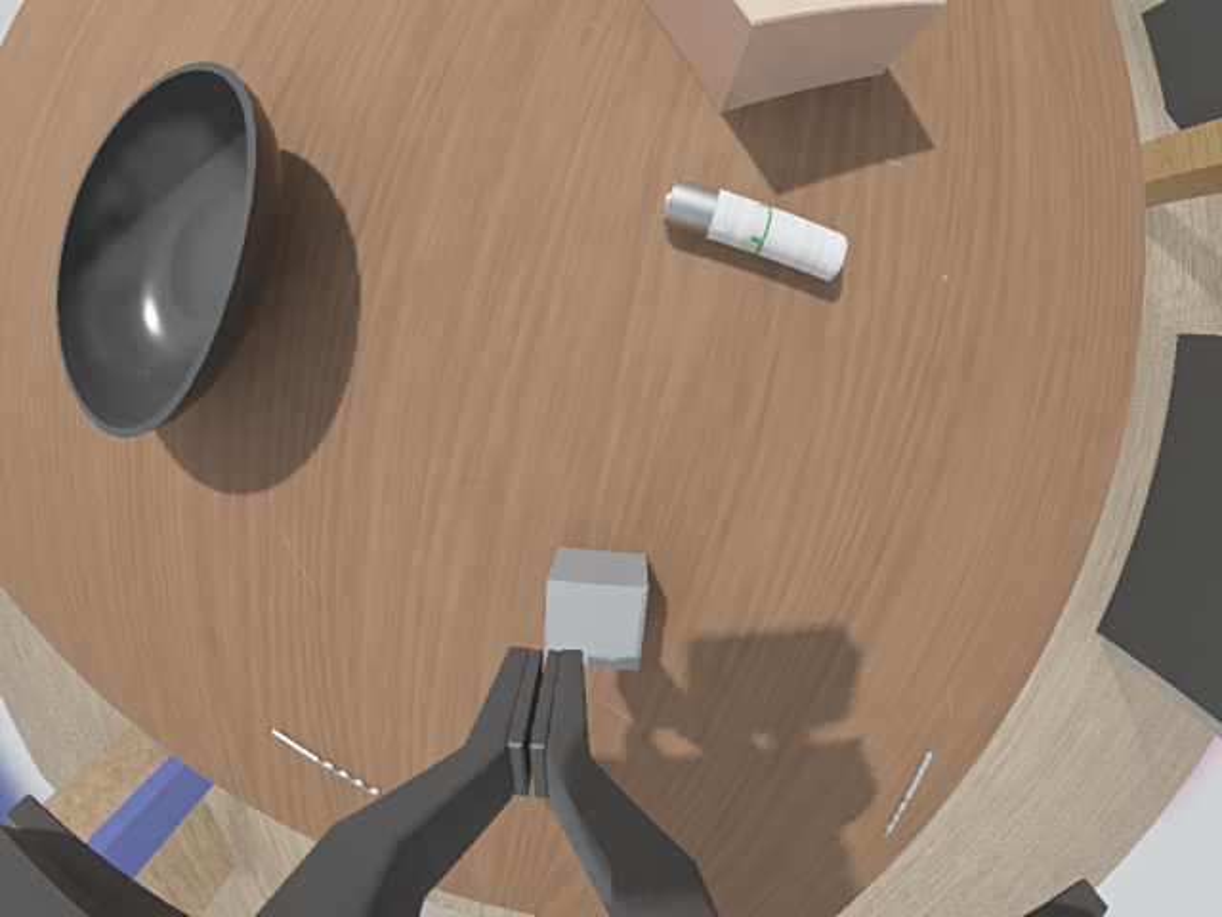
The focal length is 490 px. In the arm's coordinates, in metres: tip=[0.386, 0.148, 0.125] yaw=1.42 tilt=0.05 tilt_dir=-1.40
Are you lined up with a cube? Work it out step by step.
Cube: at (596, 606)
Where the gripper would land: (568, 590)
Offset right in the picture ≈ 0.008 m
Offset up in the picture ≈ -0.004 m
Picture right, in the arm's axes = (cos(yaw), sin(yaw)) = (cos(1.42), sin(1.42)) = (0.150, 0.989)
Picture up, in the arm's axes = (-sin(yaw), cos(yaw)) = (-0.989, 0.150)
Move = offset right × picture right + offset up × picture up = 0.008 × (0.150, 0.989) + (-0.004) × (-0.989, 0.150) = (0.005, 0.007) m
Goal = tip + move = (0.386, 0.148) + (0.005, 0.007) = (0.391, 0.155) m
Length of the move = √(0.005² + 0.007²) = 0.009 m
Lined up (within 0.02 m)? 0.009 < 0.02, so yes
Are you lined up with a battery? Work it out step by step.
Battery: at (755, 228)
Where the gripper would land: (568, 590)
Offset right in the picture ≈ 0.046 m
Offset up in the picture ≈ 0.095 m
Picture right, in the arm's axes = (cos(yaw), sin(yaw)) = (cos(1.42), sin(1.42)) = (0.150, 0.989)
Picture up, in the arm's axes = (-sin(yaw), cos(yaw)) = (-0.989, 0.150)
Move = offset right × picture right + offset up × picture up = 0.046 × (0.150, 0.989) + 0.095 × (-0.989, 0.150) = (-0.087, 0.060) m
Goal = tip + move = (0.386, 0.148) + (-0.087, 0.060) = (0.299, 0.208) m
Length of the move = √((-0.087)² + 0.060²) = 0.106 m
Lined up (within 0.02 m)? 0.106 ≥ 0.02, so no
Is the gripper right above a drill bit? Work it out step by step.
Drill bit: at (321, 761)
Where the gripper would land: (568, 590)
Offset right in the picture ≈ -0.123 m
Offset up in the picture ≈ -0.119 m
Picture right, in the arm's axes = (cos(yaw), sin(yaw)) = (cos(1.42), sin(1.42)) = (0.150, 0.989)
Picture up, in the arm's axes = (-sin(yaw), cos(yaw)) = (-0.989, 0.150)
Move = offset right × picture right + offset up × picture up = -0.123 × (0.150, 0.989) + (-0.119) × (-0.989, 0.150) = (0.099, -0.139) m
Goal = tip + move = (0.386, 0.148) + (0.099, -0.139) = (0.485, 0.009) m
Length of the move = √(0.099² + (-0.139)²) = 0.171 m
Lined up (within 0.02 m)? 0.171 ≥ 0.02, so no
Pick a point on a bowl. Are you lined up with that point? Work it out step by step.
Bowl: at (168, 249)
Where the gripper would land: (568, 590)
Offset right in the picture ≈ -0.172 m
Offset up in the picture ≈ 0.110 m
Picture right, in the arm's axes = (cos(yaw), sin(yaw)) = (cos(1.42), sin(1.42)) = (0.150, 0.989)
Picture up, in the arm's axes = (-sin(yaw), cos(yaw)) = (-0.989, 0.150)
Move = offset right × picture right + offset up × picture up = -0.172 × (0.150, 0.989) + 0.110 × (-0.989, 0.150) = (-0.135, -0.154) m
Goal = tip + move = (0.386, 0.148) + (-0.135, -0.154) = (0.251, -0.006) m
Length of the move = √((-0.135)² + (-0.154)²) = 0.205 m
Lined up (within 0.02 m)? 0.205 ≥ 0.02, so no
